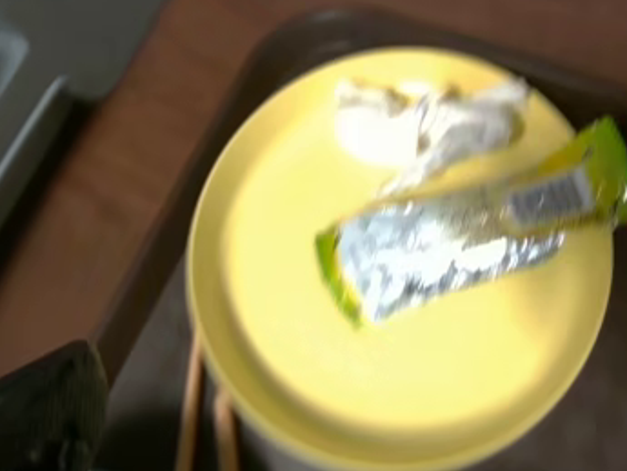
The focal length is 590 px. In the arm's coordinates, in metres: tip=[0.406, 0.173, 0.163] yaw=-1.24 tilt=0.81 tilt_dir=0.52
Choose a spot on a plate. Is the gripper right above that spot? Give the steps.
Plate: at (395, 400)
Going straight down, the gripper lands at: (465, 404)
Offset right in the picture ≈ -0.030 m
Offset up in the picture ≈ 0.001 m
Picture right, in the arm's axes = (cos(yaw), sin(yaw)) = (cos(-1.24), sin(-1.24)) = (0.325, -0.946)
Picture up, in the arm's axes = (-sin(yaw), cos(yaw)) = (0.946, 0.325)
Move = offset right * picture right + offset up * picture up = -0.030 * (0.325, -0.946) + 0.001 * (0.946, 0.325) = (-0.009, 0.029) m
Goal = tip + move = (0.406, 0.173) + (-0.009, 0.029) = (0.397, 0.202) m
Length of the move = sqrt((-0.009)^2 + 0.029^2) = 0.030 m
Lined up (within 0.02 m)? 0.030 >= 0.02, so no
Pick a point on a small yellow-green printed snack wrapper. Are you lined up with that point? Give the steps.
Small yellow-green printed snack wrapper: at (422, 246)
Going straight down, the gripper lands at: (465, 404)
Offset right in the picture ≈ -0.014 m
Offset up in the picture ≈ 0.062 m
Picture right, in the arm's axes = (cos(yaw), sin(yaw)) = (cos(-1.24), sin(-1.24)) = (0.325, -0.946)
Picture up, in the arm's axes = (-sin(yaw), cos(yaw)) = (0.946, 0.325)
Move = offset right * picture right + offset up * picture up = -0.014 * (0.325, -0.946) + 0.062 * (0.946, 0.325) = (0.054, 0.033) m
Goal = tip + move = (0.406, 0.173) + (0.054, 0.033) = (0.460, 0.206) m
Length of the move = sqrt(0.054^2 + 0.033^2) = 0.063 m
Lined up (within 0.02 m)? 0.063 >= 0.02, so no
